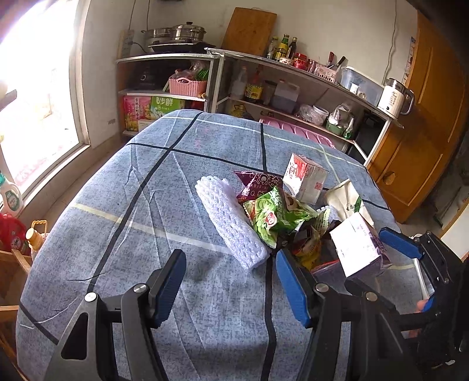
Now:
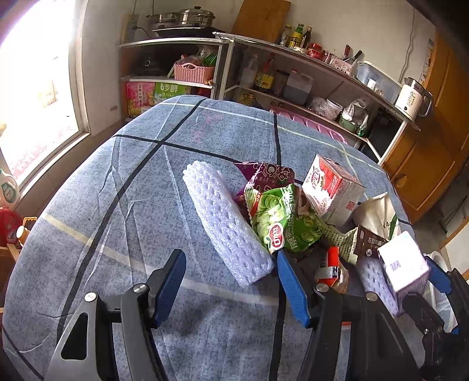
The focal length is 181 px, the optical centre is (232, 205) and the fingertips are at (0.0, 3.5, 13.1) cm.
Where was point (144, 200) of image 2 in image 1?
[162, 190]
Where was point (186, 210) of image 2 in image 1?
[195, 195]
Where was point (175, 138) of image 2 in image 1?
[180, 146]
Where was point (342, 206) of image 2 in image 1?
[311, 187]
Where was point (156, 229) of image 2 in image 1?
[173, 208]
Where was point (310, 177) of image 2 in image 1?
[288, 171]
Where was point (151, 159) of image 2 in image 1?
[164, 161]
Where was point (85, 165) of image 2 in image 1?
[108, 166]
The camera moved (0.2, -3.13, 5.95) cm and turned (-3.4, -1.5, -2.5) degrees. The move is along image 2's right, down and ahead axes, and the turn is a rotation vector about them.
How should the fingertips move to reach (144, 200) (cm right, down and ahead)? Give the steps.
In image 1: (162, 190)
Lens distortion: too large to triangulate
Depth ≈ 15.7 cm
Right of the camera ≈ -8.3 cm
Down from the camera ≈ -0.4 cm
From the fingertips = (right, down, depth) − fingertips = (-8.3, -0.4, 15.7) − (0.0, 3.5, 13.1) = (-8.3, -3.9, 2.6) cm
If I closed now, would that point be between the fingertips? no
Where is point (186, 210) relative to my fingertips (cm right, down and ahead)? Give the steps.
In image 1: (195, 195)
Lens distortion: small
Corrected for the turn = (195, 195) rotated by (3.4, 1.5, 2.5) degrees = (200, 183)
Shift in y = 183 − 210 = -27 px
Pixels from centre = 183 − 205 = -22 px
Depth = (focal length × move down − pixels from centre × move ahead) / shift = (181 × (-3.13) − (-22) × 5.95) / (-27) = (-566.53 − (-130.9)) / (-27) = -435.63 / (-27) = 16.1 cm
Right of the camera = (x − centre x) × depth / focal length = (186 − 232) × 16.1 / 181 = -4.1 cm
Down from the camera = (y − centre y) × depth / focal length = (210 − 205) × 16.1 / 181 = 0.4 cm
From the fingertips = (right, down, depth) − fingertips = (-4.1, 0.4, 16.1) − (0.0, 3.5, 13.1) = (-4.1, -3.1, 3.0) cm
If I closed now, would that point be between the fingertips? no
